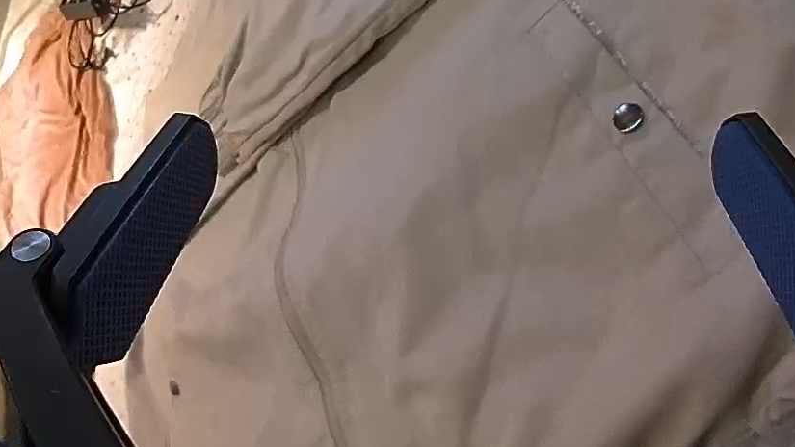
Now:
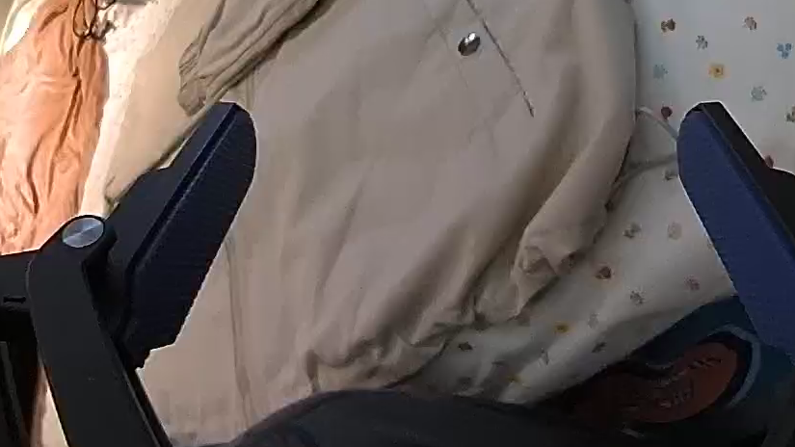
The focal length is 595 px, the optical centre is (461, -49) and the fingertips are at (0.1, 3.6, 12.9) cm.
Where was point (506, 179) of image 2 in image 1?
[732, 313]
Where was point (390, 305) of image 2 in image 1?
out of view
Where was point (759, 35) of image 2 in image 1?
out of view
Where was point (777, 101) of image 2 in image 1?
out of view
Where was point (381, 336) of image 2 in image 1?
out of view
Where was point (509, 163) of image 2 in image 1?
[731, 289]
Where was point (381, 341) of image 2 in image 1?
out of view
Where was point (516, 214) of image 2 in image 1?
[752, 355]
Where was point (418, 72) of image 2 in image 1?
[558, 154]
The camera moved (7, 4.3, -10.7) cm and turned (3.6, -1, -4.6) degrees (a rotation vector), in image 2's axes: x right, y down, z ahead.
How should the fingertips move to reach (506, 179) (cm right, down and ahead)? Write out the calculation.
Match in image 1: (732, 313)
Lens distortion: too large to triangulate
Depth: about 26.4 cm
Right of the camera: about 2.1 cm
Down from the camera: about 10.7 cm
Offset = (right, down, depth) - fingertips = (2.1, 10.7, 26.4) - (0.1, 3.6, 12.9) = (2.0, 7.1, 13.5) cm
Between the fingers? no
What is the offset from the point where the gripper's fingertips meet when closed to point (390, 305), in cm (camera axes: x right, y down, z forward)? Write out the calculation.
Match in image 1: out of view, so can't triangulate
Depth: about 25.8 cm
Right of the camera: about -3.6 cm
Down from the camera: about 17.7 cm
Offset = (right, down, depth) - fingertips = (-3.6, 17.7, 25.8) - (0.1, 3.6, 12.9) = (-3.7, 14.1, 12.9) cm
Between the fingers? no
